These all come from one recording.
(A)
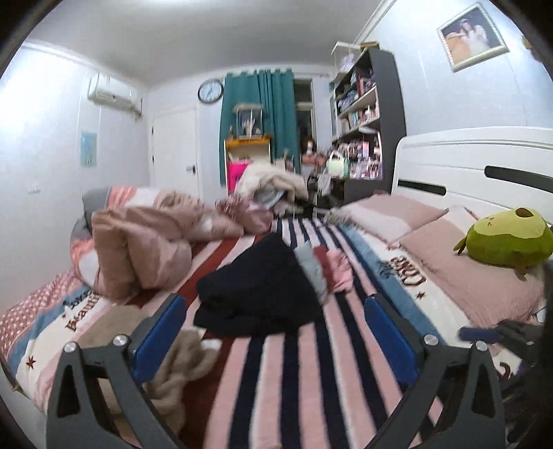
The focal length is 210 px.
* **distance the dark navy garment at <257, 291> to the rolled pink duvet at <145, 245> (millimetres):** 344
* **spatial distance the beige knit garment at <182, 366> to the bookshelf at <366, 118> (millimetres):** 2238
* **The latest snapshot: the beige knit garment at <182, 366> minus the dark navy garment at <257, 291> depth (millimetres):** -214
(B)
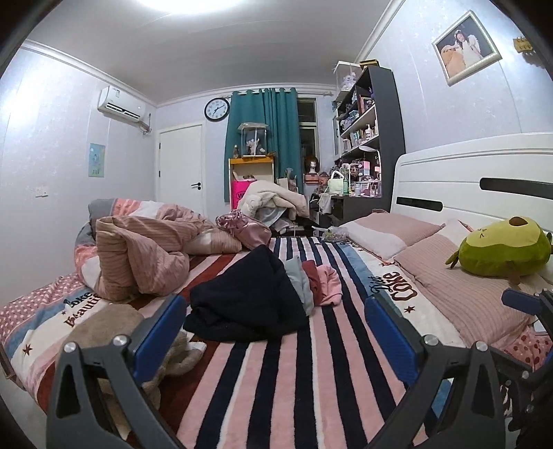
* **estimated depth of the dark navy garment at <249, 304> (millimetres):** 477
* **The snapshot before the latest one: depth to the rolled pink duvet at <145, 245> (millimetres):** 521
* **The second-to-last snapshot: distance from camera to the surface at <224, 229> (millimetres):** 1064
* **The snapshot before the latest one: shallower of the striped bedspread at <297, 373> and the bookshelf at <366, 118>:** striped bedspread
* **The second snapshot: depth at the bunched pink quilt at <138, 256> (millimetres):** 521
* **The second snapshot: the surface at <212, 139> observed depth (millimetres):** 3017
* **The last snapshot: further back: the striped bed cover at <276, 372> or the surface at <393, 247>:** surface at <393, 247>
